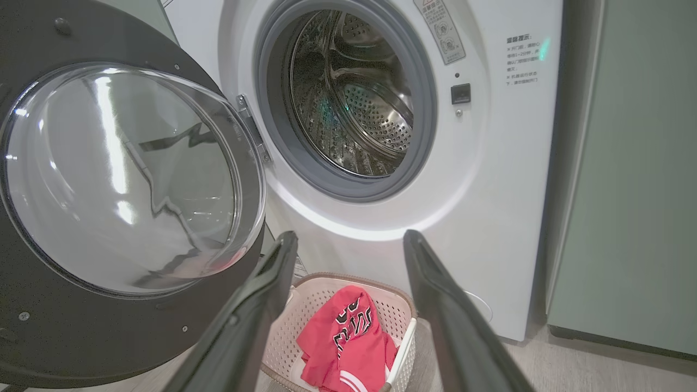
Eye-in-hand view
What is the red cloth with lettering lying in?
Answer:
A light-coloured plastic basket.
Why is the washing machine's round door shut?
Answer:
It isn't shut; it's open.
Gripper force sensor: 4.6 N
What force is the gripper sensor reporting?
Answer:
4.6 N
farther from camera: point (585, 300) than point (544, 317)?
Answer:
No.
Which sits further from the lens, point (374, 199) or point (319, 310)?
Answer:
Point (319, 310).
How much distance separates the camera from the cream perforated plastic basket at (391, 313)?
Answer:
~56.6 cm.
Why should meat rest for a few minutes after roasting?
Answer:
Resting helps the meat hold on to its juices when it is cut.
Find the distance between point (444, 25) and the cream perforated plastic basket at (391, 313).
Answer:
~50.1 cm.
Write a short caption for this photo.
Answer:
Laundry waiting by an open washing machine
